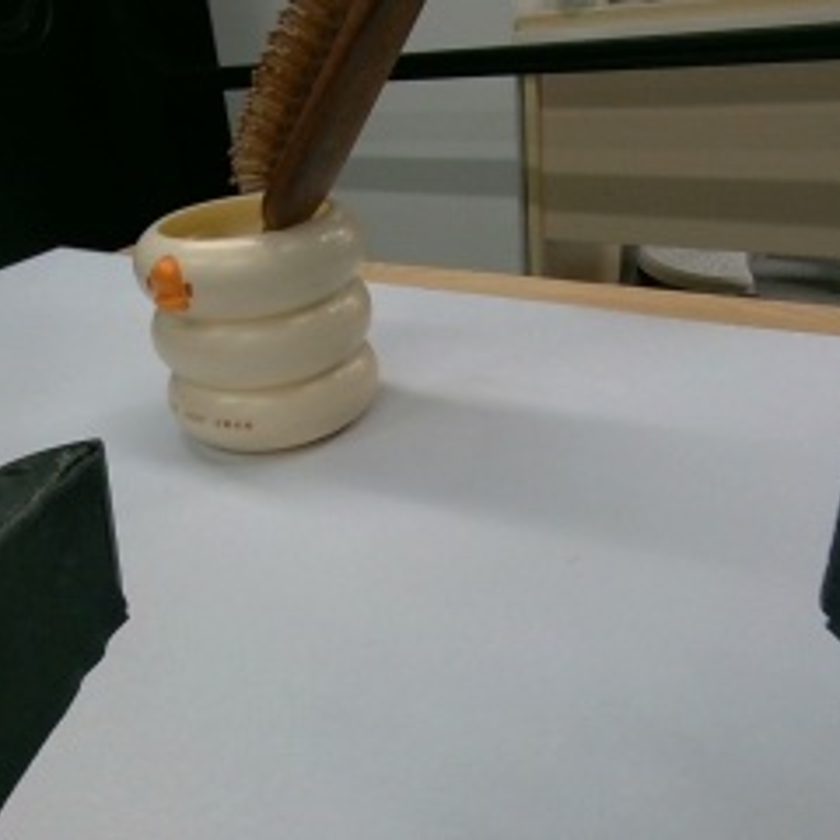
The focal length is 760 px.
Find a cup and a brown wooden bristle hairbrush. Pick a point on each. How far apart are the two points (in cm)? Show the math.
Cup: at (260, 323), depth ~ 32.2 cm
Brown wooden bristle hairbrush: at (337, 40), depth ~ 26.7 cm
Difference across the image ~ 10.0 cm
Depth difference = 32.2 - 26.7 = 5.5 cm
Straight-line distance = sqrt(difference across the image**2 + depth difference**2) = sqrt(10.0**2 + 5.5**2) = 11.4 cm
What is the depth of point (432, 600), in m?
0.261
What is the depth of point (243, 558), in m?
0.291
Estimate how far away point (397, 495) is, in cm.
31.7
